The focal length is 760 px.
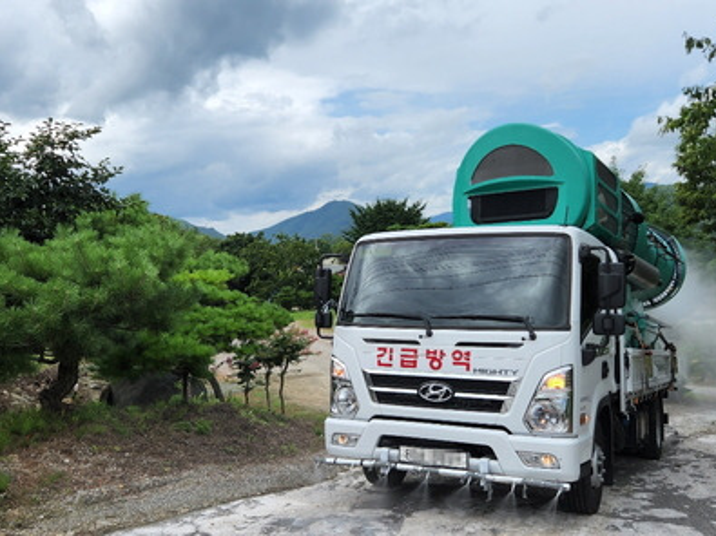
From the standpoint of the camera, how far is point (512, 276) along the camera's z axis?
20.0 ft

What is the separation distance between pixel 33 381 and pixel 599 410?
29.5 ft

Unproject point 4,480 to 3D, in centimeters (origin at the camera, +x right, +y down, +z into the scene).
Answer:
(-309, 186, 664)

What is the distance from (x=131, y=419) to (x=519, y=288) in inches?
216

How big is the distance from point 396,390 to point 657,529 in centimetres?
237

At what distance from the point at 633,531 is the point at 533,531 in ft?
2.67

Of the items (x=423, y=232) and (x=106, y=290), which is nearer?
(x=423, y=232)

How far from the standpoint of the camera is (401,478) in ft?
24.4

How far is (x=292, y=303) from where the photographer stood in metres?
47.0

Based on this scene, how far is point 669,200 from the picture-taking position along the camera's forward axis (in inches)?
1029

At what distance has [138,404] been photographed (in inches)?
427

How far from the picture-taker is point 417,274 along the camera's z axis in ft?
20.8

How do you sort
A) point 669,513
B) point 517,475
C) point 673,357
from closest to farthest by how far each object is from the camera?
point 517,475, point 669,513, point 673,357

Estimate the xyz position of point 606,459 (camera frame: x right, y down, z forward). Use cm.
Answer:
(228, 175, 702)

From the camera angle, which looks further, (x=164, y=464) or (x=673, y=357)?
(x=673, y=357)

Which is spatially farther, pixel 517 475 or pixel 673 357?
pixel 673 357

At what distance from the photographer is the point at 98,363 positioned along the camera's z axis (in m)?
9.29

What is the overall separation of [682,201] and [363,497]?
12796 millimetres

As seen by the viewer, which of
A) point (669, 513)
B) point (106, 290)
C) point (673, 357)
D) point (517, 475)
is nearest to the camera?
point (517, 475)

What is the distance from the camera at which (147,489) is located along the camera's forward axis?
7.28 meters

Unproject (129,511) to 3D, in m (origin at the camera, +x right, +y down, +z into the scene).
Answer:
(-1.95, 2.08, 6.48)

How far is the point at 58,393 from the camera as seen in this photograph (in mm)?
8854

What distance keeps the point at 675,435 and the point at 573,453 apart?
24.6 ft
